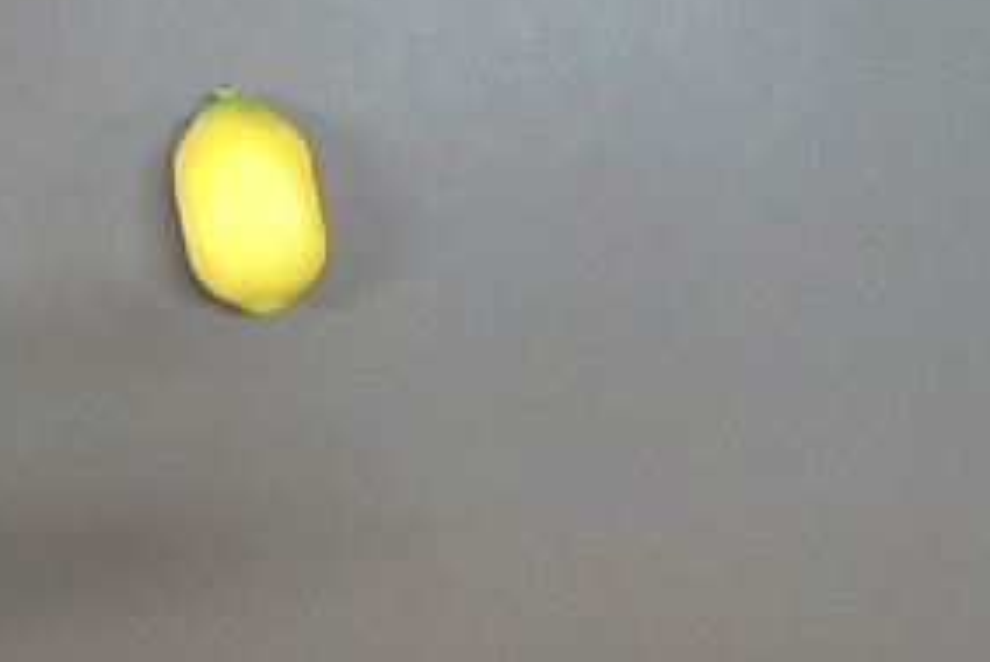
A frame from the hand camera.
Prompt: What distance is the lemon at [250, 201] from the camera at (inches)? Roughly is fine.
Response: 21

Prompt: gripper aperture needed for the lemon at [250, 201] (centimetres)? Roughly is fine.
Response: 6

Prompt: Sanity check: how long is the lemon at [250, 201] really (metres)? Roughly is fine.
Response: 0.09

